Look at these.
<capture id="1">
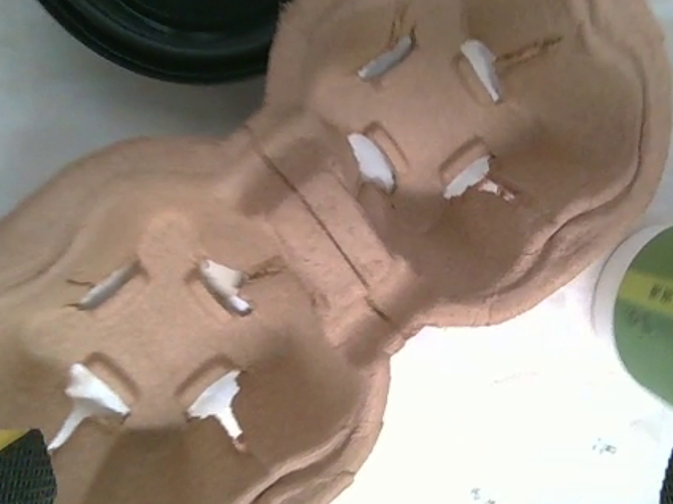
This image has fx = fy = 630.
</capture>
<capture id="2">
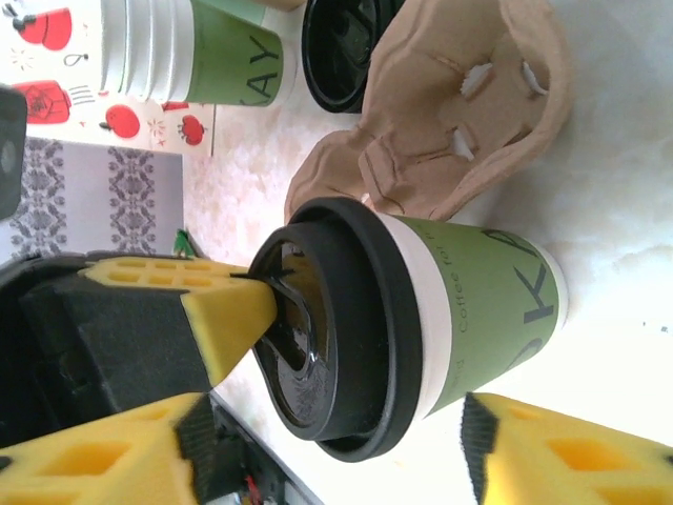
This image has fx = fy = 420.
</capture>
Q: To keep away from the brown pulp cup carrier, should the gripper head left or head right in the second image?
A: Left
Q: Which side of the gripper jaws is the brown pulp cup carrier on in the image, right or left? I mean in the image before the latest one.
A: Right
